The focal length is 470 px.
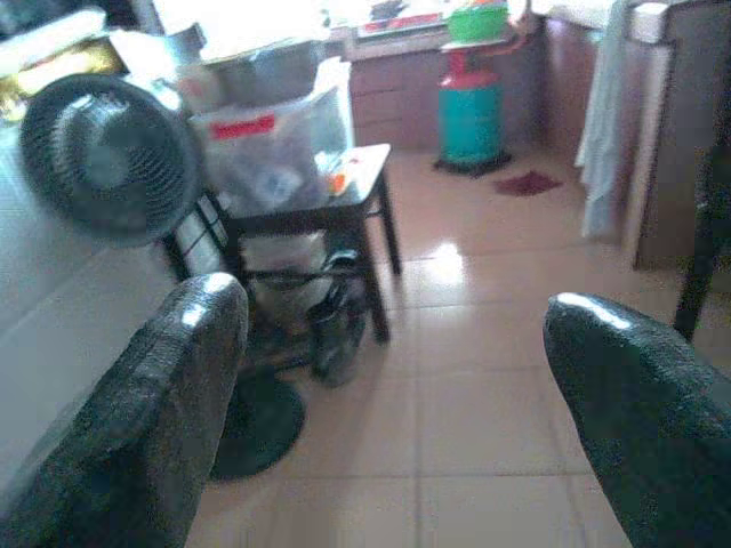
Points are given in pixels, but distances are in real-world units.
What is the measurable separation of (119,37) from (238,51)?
253mm

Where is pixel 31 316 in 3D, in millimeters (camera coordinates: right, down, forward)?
(-518, 70, 711)

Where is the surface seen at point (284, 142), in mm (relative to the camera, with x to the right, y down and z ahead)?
(-169, -262, 940)

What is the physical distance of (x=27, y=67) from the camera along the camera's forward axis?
2.463ft

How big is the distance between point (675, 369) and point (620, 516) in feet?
0.10

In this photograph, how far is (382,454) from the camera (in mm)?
937

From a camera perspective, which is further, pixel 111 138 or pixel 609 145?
pixel 609 145

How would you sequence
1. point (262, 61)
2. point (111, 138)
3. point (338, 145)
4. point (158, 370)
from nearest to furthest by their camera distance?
point (158, 370)
point (111, 138)
point (262, 61)
point (338, 145)

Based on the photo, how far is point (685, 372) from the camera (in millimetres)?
65

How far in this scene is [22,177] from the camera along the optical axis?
711 mm

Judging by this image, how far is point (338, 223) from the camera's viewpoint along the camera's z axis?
1020 millimetres

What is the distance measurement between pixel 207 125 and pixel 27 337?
491 millimetres

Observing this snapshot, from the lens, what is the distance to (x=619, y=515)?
3.03 inches

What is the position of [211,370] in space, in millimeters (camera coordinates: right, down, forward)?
(-27, 17, 79)

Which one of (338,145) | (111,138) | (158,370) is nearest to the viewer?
(158,370)

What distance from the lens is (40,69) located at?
2.532 ft

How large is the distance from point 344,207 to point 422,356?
428 mm

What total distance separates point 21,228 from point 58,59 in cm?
32.4

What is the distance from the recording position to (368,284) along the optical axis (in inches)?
44.02

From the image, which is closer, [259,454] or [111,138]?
[111,138]

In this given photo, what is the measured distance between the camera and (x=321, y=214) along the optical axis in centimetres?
101.2

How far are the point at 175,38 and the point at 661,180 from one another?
48.86 inches

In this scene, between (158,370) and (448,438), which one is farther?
(448,438)
